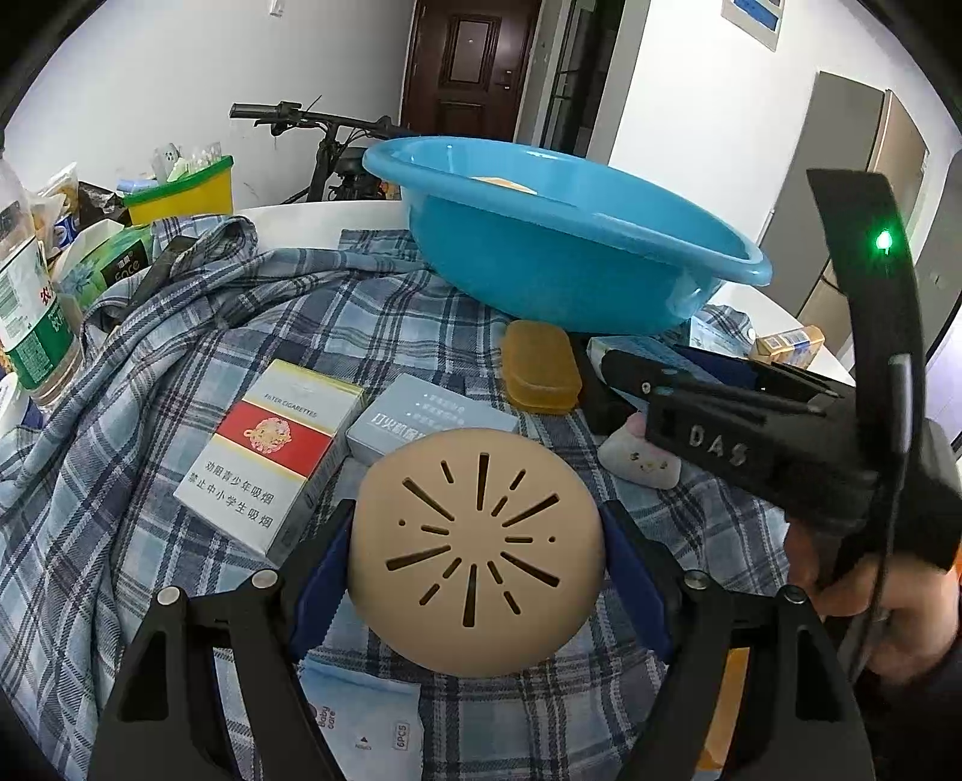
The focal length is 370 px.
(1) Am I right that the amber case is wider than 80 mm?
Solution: no
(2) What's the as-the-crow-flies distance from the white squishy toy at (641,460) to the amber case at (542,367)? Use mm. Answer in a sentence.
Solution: It comes to 73 mm.
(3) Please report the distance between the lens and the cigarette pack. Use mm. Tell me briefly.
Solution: Roughly 132 mm.
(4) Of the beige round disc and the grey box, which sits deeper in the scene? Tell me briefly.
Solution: Probably the grey box.
